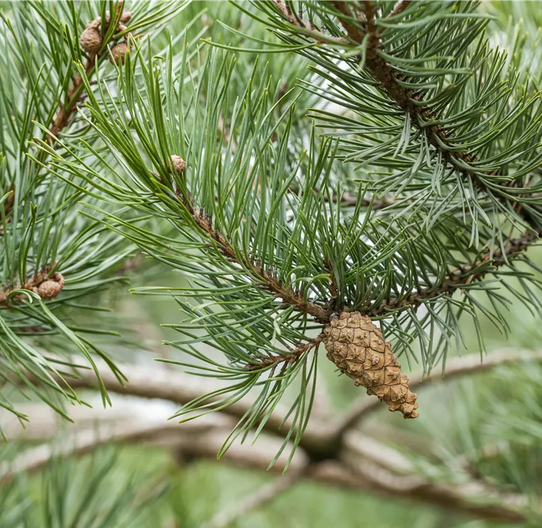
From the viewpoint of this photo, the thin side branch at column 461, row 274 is 37cm away.
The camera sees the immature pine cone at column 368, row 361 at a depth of 33cm.
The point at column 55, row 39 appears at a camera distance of 36cm.
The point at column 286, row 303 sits 34cm from the camera.
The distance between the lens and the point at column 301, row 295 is 34cm.
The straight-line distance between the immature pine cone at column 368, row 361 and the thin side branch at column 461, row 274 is 7cm.
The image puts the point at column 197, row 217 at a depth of 32cm.
